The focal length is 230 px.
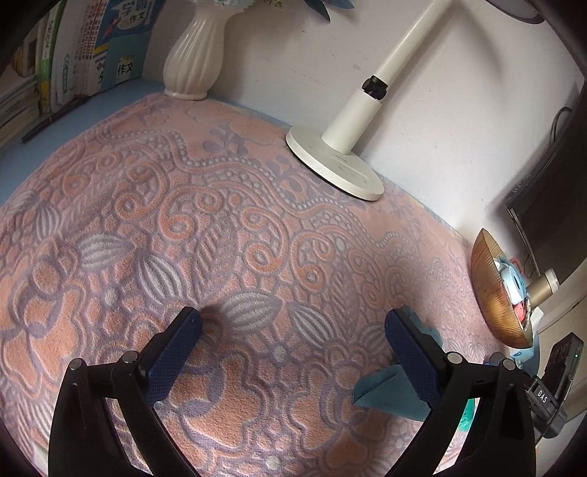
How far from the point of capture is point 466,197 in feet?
1.349

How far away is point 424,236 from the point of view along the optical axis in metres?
0.304

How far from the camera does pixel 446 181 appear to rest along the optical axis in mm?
396

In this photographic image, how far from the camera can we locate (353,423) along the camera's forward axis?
0.106m

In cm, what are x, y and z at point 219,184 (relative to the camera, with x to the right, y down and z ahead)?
(-5.8, -5.0, 17.3)

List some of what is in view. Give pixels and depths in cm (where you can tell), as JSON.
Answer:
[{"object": "white vase", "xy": [194, 55]}, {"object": "folded teal cloth", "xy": [379, 394], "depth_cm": 11.5}, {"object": "dark monitor", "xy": [550, 205]}, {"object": "amber bowl", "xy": [503, 289]}]

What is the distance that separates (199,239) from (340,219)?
14.1cm

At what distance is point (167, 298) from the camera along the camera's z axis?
4.18 inches

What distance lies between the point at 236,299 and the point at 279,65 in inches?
14.07

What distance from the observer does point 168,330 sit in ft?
0.262

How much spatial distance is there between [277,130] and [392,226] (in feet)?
0.654

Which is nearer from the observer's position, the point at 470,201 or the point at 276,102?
the point at 276,102

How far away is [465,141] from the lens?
0.318 meters

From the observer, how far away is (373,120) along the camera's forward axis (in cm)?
33.6

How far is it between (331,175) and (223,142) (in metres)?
0.121

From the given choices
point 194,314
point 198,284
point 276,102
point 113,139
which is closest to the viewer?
point 194,314

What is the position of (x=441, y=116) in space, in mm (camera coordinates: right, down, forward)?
(278, -238, 298)

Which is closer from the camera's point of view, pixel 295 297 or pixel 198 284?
pixel 198 284
